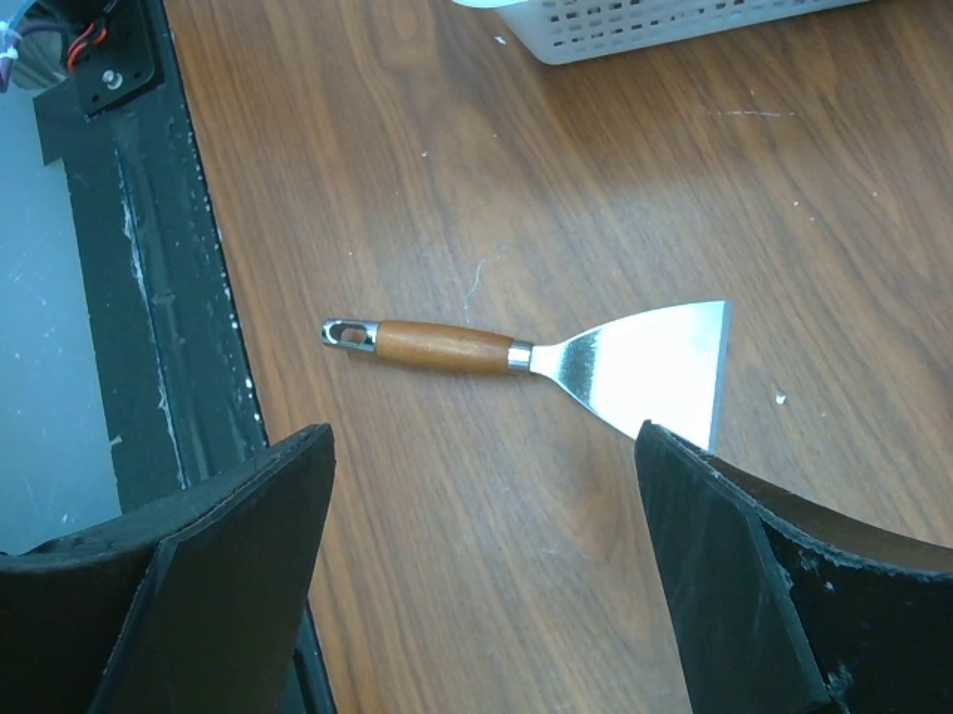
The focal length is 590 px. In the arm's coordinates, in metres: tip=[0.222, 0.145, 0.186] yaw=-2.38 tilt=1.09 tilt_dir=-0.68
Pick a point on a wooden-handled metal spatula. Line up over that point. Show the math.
Wooden-handled metal spatula: at (646, 365)
Spot straight below the gripper: (567, 461)
Error right in the image ≈ 0.044 m
Error up in the image ≈ 0.049 m
Image right, in the arm's axes = (cos(yaw), sin(yaw)) = (cos(-2.38), sin(-2.38)) = (-0.724, -0.690)
Image up, in the arm's axes = (-sin(yaw), cos(yaw)) = (0.690, -0.724)
Move = error right × image right + error up × image up = 0.044 × (-0.724, -0.690) + 0.049 × (0.690, -0.724) = (0.002, -0.066) m
Goal = tip + move = (0.222, 0.145) + (0.002, -0.066) = (0.224, 0.079) m
Length of the move = √(0.002² + (-0.066)²) = 0.066 m
Lined up to begin with (within 0.02 m)? 0.066 ≥ 0.02, so no
